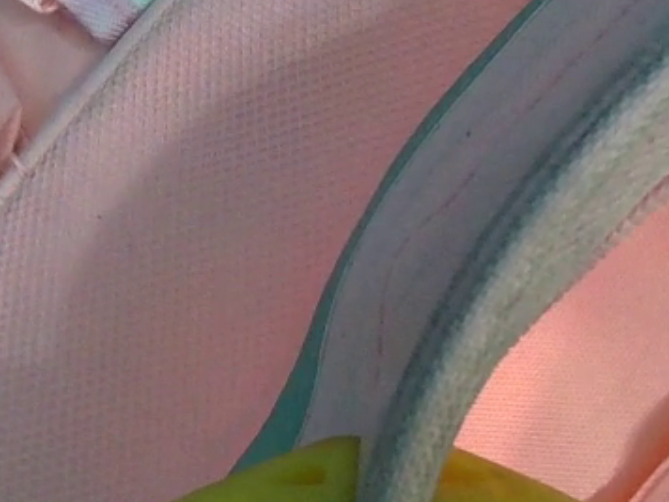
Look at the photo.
<question>How far away does the point at (x=147, y=423) sit from the point where this was shot? In cm, please. A rough figure will do.</question>
<answer>about 16 centimeters</answer>
<question>Please report the distance between the lens and the point at (x=145, y=109). In cm, please. A rough figure will do.</question>
<answer>about 17 centimeters</answer>
<question>Estimate depth: the point at (x=666, y=405). In cm, please. A rough figure will do.</question>
<answer>about 16 centimeters</answer>
<question>What distance is there between the point at (x=666, y=405) and the point at (x=145, y=109)? In cm, please. A rough figure will do.</question>
<answer>about 13 centimeters</answer>
